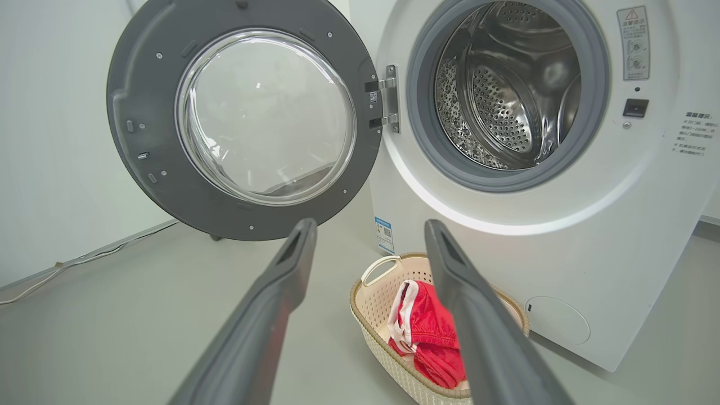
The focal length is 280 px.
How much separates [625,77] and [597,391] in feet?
1.60

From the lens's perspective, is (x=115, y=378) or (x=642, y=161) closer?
(x=642, y=161)

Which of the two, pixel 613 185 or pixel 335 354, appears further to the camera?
pixel 335 354

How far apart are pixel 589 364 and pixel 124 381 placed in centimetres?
91.8

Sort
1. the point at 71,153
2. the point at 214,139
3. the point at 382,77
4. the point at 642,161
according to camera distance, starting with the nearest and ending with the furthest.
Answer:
the point at 642,161
the point at 214,139
the point at 382,77
the point at 71,153

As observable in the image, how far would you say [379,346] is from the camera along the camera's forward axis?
0.45 metres

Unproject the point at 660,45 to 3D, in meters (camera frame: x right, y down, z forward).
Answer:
(0.316, -0.159, 0.268)

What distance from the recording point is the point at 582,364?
475 millimetres

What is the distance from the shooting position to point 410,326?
1.594ft

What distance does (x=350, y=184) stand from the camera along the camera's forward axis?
575 millimetres

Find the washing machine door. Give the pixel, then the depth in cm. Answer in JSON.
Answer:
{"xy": [148, 85], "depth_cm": 36.9}

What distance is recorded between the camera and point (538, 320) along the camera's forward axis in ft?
1.66

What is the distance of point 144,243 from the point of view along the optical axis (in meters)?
1.05

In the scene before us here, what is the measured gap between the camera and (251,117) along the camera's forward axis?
0.43m

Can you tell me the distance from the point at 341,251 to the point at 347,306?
22.5cm

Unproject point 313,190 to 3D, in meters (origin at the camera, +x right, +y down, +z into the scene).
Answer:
(-0.085, -0.016, 0.528)

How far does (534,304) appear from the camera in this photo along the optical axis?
0.49m

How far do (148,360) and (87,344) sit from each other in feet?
0.69
